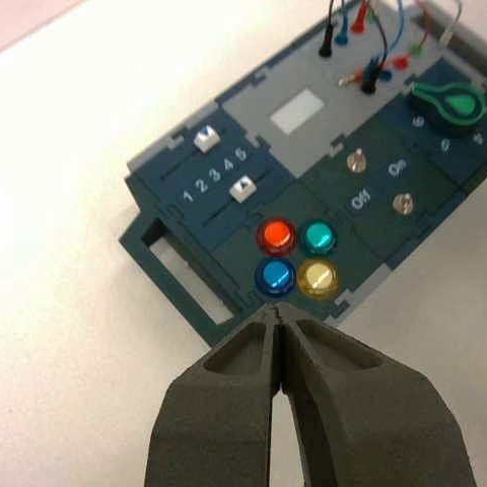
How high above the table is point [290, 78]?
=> 86mm.
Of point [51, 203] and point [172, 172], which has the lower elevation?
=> Point [51, 203].
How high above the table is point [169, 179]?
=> 86mm.
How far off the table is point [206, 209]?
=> 87mm.
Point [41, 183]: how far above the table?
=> 0mm.
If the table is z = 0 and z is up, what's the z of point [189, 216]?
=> 87mm.
